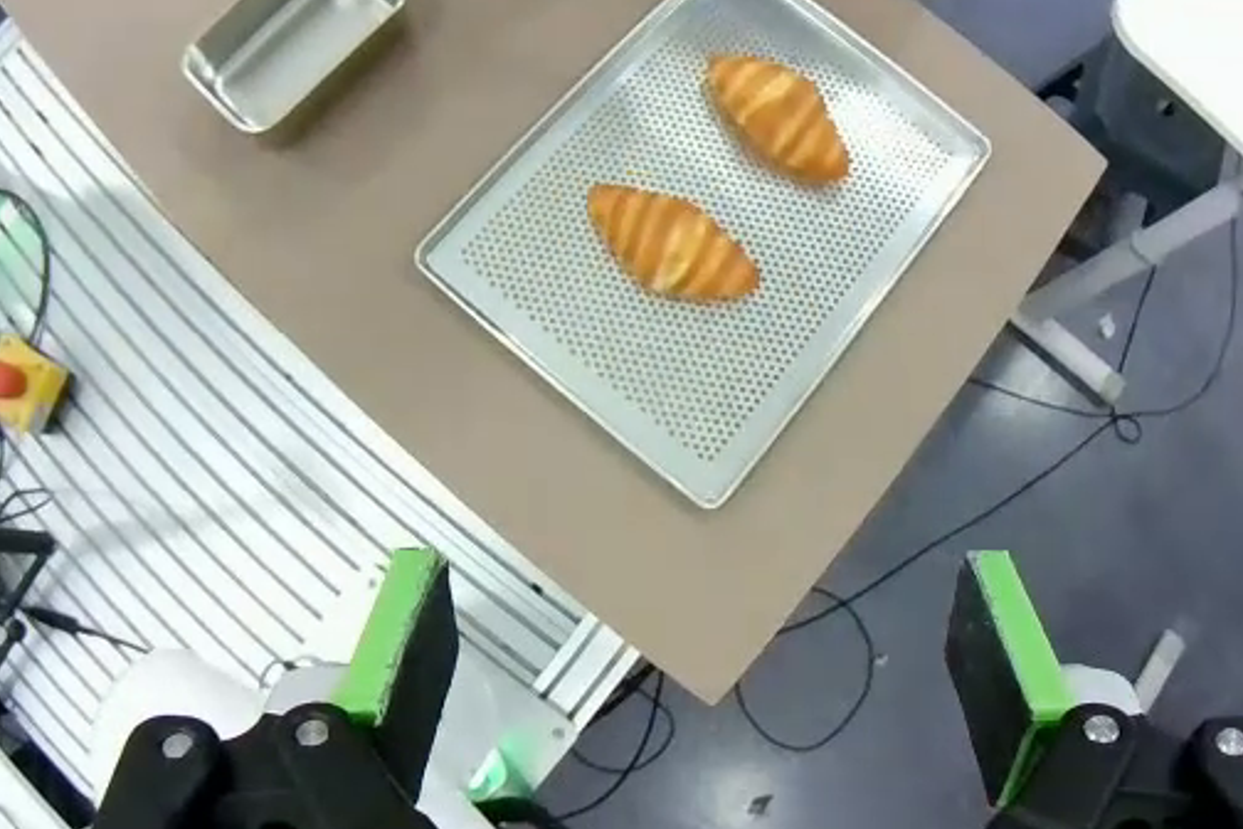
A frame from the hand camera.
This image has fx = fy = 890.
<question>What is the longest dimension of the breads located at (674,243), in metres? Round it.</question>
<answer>0.13 metres.</answer>
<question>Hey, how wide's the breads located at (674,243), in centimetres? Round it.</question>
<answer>8 centimetres.</answer>
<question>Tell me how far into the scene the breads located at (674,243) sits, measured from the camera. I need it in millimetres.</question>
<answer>662 millimetres.</answer>
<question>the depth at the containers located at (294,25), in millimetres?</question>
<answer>711 millimetres.</answer>
